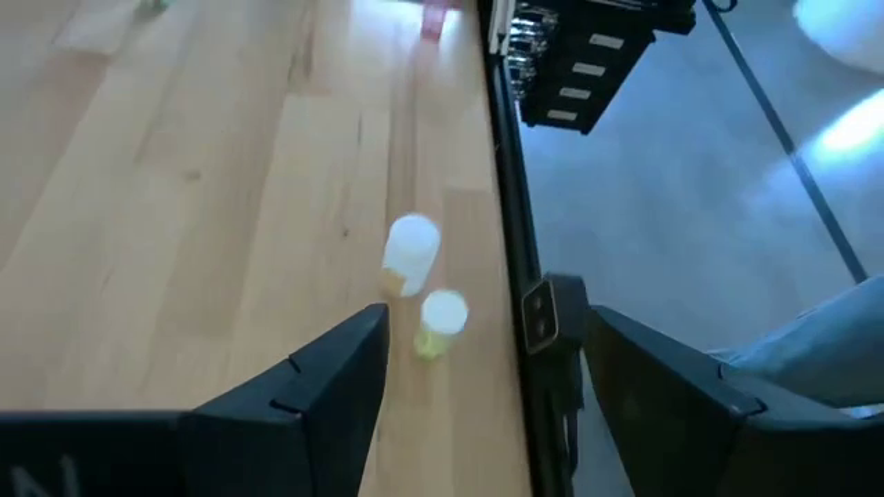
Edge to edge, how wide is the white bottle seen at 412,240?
31 millimeters

